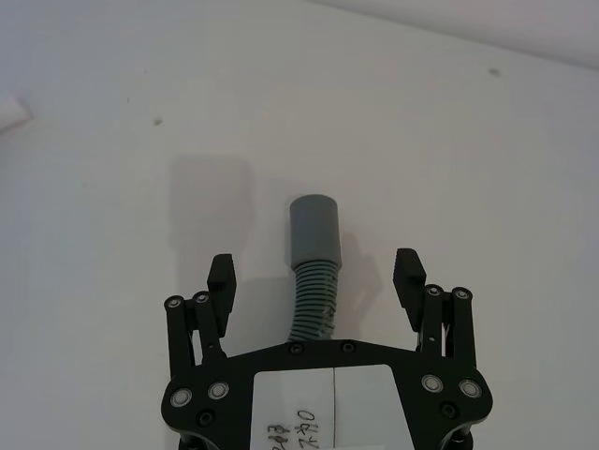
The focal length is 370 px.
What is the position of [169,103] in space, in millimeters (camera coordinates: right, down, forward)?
(-101, -93, 281)

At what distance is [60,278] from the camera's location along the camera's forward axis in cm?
22.3

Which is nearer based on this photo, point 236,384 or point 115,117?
point 236,384

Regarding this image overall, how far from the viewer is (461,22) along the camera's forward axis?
1.111 feet

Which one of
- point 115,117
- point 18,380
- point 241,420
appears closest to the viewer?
point 241,420

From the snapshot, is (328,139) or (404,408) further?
(328,139)

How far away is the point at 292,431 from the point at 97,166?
0.232 metres

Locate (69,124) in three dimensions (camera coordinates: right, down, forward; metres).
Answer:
(-0.168, -0.073, 0.264)

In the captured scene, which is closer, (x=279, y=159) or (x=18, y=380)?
(x=18, y=380)

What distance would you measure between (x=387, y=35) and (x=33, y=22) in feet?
0.994

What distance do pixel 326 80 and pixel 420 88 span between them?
8.3 cm

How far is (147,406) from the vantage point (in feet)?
0.645

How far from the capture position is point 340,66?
320 mm

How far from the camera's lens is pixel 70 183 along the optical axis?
0.248 m

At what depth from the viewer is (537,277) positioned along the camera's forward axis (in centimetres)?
24.3

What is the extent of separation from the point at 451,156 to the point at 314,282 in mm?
168

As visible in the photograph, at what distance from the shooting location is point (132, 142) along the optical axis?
26.4 cm

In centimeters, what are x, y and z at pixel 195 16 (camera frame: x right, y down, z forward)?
(-9.4, -18.4, 32.1)

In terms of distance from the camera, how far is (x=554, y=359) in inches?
8.58

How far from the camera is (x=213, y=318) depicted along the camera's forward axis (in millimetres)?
145

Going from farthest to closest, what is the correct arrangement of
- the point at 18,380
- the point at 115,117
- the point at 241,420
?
the point at 115,117
the point at 18,380
the point at 241,420

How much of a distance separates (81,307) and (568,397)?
0.949 feet

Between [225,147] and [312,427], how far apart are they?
8.57 inches
